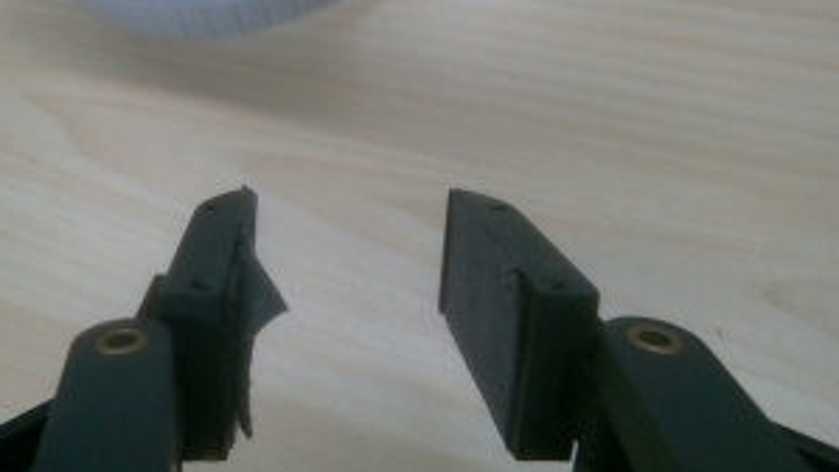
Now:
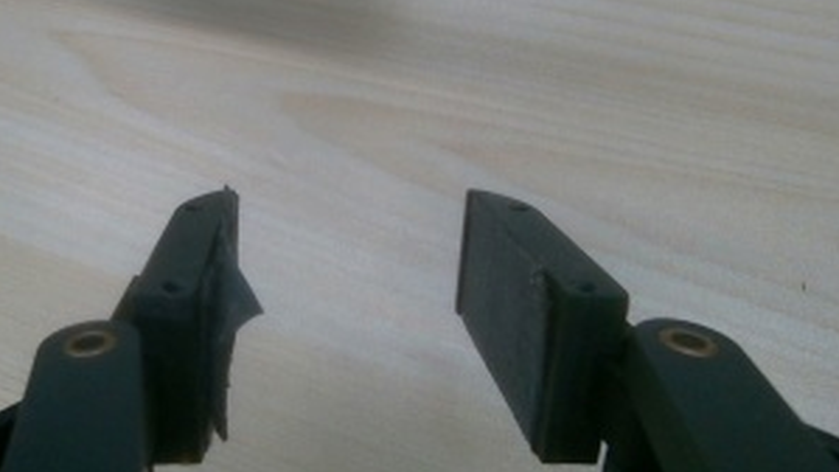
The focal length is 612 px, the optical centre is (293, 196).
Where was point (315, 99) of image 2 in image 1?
[273, 158]
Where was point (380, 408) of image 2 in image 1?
[329, 454]
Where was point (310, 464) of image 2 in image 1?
out of view
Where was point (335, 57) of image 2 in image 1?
[292, 118]
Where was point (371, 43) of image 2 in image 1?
[326, 104]
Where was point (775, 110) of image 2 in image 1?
[695, 166]
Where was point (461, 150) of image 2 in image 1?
[408, 205]
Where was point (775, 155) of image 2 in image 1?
[695, 208]
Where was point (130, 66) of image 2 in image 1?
[102, 127]
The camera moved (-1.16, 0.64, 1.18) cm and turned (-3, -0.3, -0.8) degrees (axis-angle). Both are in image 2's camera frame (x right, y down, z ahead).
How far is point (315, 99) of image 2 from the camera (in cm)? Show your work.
In image 1: (273, 158)
Lens distortion: small
Corrected for the turn = (273, 158) rotated by (3, 0.3, 0.8) degrees = (277, 125)
Parallax in x = 277 - 315 = -38 px
Pixels from centre = 277 - 293 = -16 px
Depth = (focal length * move right - pixels from centre * move ahead) / parallax = (612 * (-1.16) - (-16) * 1.18) / (-38) = (-709.92 - (-18.88)) / (-38) = -691.04 / (-38) = 18.2 cm
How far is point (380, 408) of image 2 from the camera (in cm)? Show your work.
In image 1: (329, 454)
Lens distortion: small
Corrected for the turn = (329, 454) rotated by (3, 0.3, 0.8) degrees = (328, 418)
Parallax in x = 328 - 380 = -52 px
Pixels from centre = 328 - 293 = 35 px
Depth = (focal length * move right - pixels from centre * move ahead) / parallax = (612 * (-1.16) - 35 * 1.18) / (-52) = (-709.92 - 41.3) / (-52) = -751.22 / (-52) = 14.4 cm
